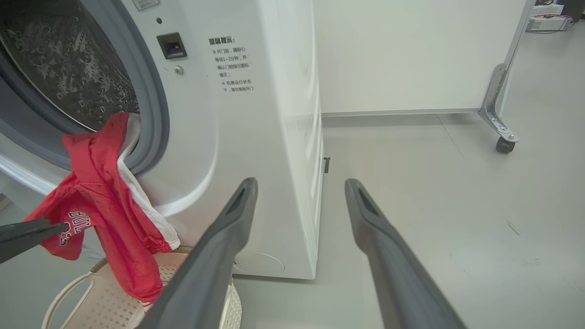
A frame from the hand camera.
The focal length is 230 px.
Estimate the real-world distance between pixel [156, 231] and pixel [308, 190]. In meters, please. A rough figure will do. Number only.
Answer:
0.27
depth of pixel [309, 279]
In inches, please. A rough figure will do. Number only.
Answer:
20
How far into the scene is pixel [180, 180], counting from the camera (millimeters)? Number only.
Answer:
339
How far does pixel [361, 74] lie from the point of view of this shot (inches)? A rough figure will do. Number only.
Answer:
31
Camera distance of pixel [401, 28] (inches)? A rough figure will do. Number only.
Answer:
27
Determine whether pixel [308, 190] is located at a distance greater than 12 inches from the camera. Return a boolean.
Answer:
True
